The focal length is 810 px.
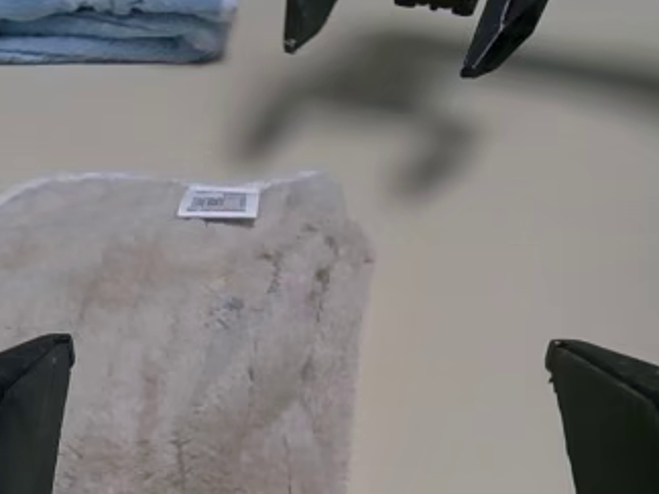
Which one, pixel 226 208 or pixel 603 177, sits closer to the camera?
pixel 226 208

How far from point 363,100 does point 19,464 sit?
344 mm

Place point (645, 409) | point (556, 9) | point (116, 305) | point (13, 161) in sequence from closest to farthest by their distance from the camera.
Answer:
point (645, 409)
point (116, 305)
point (13, 161)
point (556, 9)

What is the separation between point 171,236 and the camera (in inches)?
9.35

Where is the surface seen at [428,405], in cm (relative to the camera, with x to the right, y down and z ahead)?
(2.9, 4.7, 24.0)

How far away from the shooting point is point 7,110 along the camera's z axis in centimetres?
39.0

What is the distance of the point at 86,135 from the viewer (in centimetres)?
37.1

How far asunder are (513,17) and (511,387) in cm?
14.0

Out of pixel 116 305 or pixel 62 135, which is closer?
pixel 116 305

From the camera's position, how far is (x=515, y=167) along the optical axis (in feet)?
1.20

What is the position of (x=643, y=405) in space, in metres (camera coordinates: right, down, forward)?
(0.036, 0.019, 0.097)

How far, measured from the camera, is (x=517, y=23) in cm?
31.3

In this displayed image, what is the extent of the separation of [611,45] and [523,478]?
0.35 m

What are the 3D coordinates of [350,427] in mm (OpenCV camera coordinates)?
(6, 50, 223)

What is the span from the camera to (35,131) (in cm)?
37.3

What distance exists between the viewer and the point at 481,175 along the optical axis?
0.36 metres

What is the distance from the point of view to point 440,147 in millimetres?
378

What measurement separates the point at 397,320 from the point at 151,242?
88mm

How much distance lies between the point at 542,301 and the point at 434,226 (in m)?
0.06

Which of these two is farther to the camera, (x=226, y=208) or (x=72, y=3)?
(x=72, y=3)

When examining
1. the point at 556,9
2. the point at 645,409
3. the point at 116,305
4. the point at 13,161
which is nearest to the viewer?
the point at 645,409

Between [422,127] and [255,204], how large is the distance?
0.521ft

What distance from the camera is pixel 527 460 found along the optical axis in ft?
0.74
